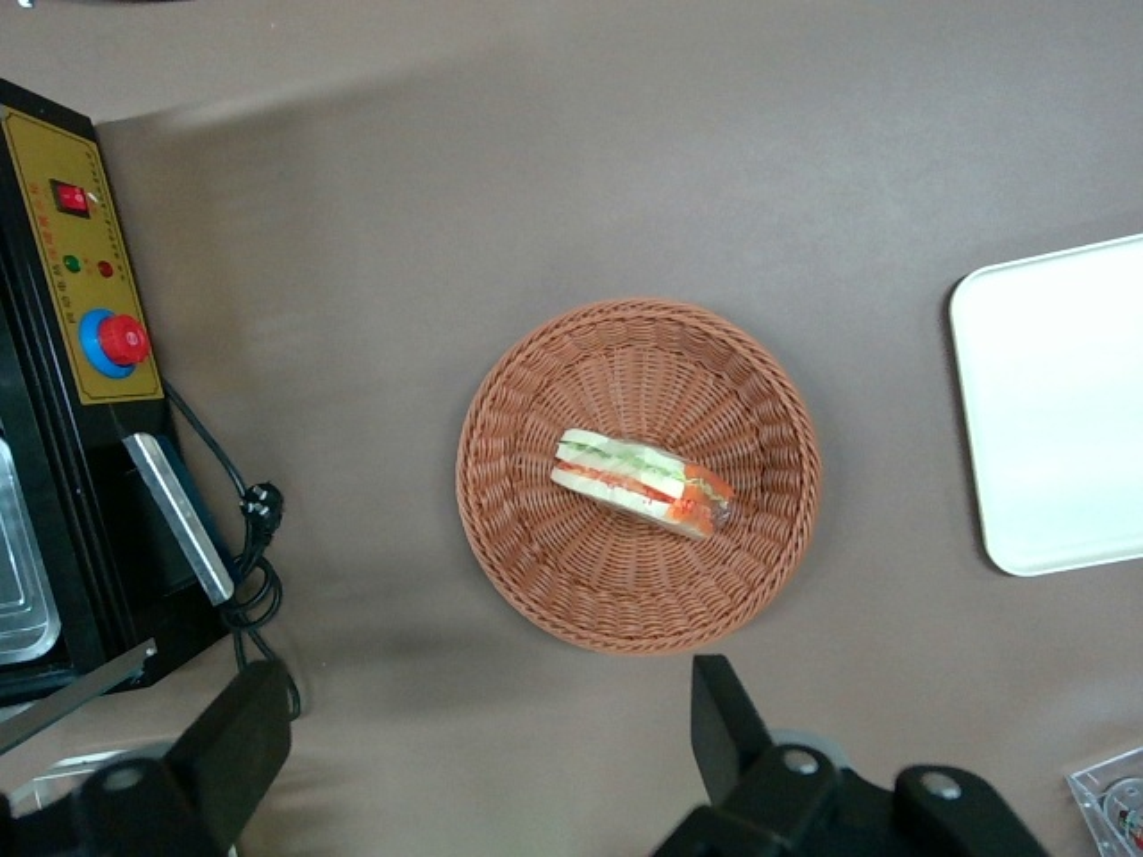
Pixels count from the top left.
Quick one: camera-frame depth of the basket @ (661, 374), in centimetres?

Maybe 58.9 cm.

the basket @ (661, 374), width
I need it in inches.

The basket @ (661, 374): about 11.4 in.

